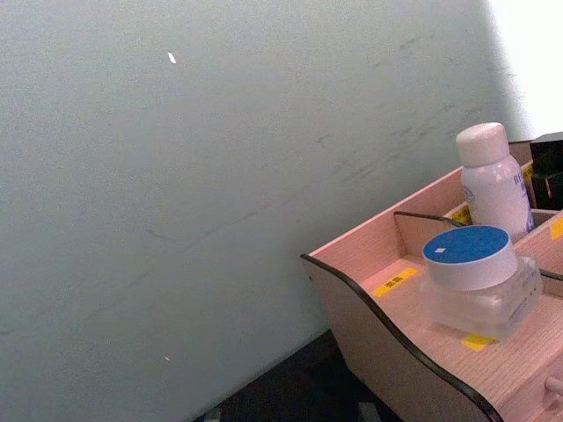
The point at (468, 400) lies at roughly 19 cm from the camera.
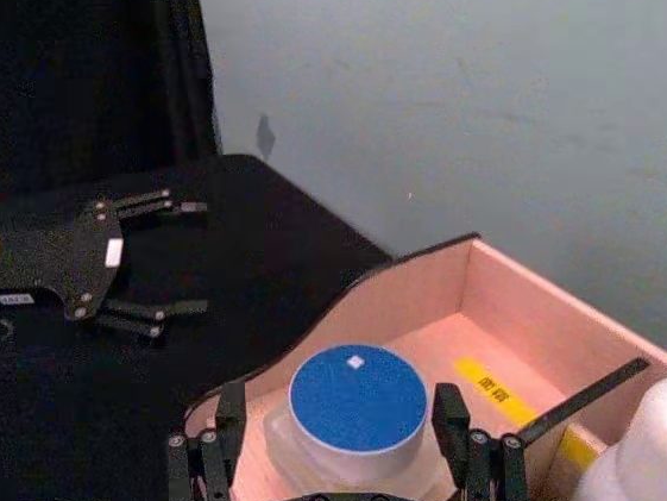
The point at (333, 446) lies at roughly 16 cm from the camera.
